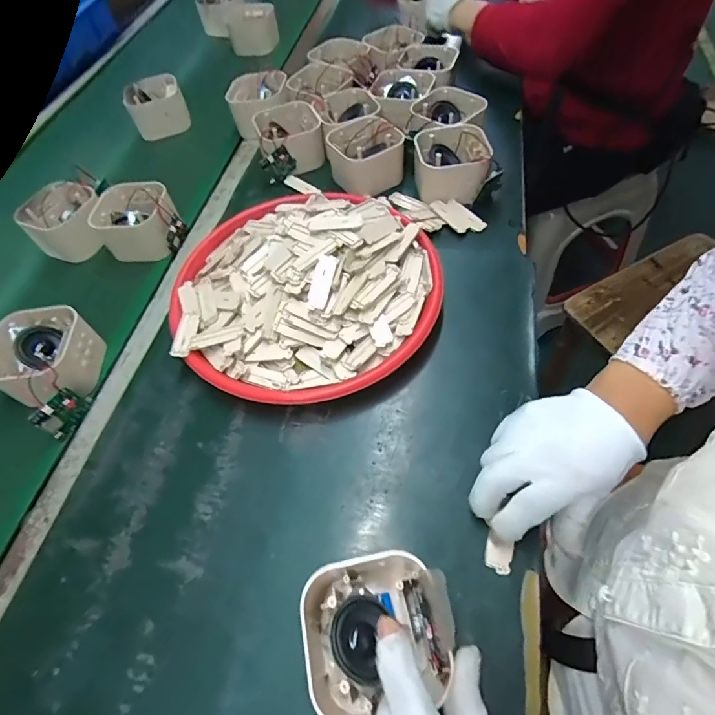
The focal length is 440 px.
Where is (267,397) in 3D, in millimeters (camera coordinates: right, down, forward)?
(-84, 37, 409)

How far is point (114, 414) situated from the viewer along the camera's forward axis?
448 mm

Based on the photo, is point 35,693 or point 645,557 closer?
point 645,557

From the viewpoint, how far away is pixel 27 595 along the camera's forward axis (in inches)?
14.04

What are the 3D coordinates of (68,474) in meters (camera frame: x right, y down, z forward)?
(-0.276, 0.112, 0.416)

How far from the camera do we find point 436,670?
0.902 feet

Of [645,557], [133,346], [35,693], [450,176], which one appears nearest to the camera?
[645,557]

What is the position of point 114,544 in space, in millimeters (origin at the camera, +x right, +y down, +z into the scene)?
(-207, 159, 371)

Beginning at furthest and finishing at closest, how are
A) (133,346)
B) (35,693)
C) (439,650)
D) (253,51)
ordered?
(253,51), (133,346), (35,693), (439,650)

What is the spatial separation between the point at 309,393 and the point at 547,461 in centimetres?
21.1

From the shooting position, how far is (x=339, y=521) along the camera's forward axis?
372 millimetres

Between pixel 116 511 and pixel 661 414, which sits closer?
pixel 661 414

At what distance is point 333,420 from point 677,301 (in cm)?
31.0

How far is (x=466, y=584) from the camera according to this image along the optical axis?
337 millimetres

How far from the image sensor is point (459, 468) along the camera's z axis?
15.29 inches

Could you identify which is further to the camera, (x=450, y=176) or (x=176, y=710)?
(x=450, y=176)

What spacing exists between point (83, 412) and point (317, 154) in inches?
17.80

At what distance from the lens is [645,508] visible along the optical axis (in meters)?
0.41

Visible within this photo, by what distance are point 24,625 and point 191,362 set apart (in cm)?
24.6

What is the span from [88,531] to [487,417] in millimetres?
368

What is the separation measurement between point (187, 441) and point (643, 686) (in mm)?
377

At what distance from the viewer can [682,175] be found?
4.713 feet

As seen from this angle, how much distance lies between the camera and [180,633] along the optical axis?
1.094ft
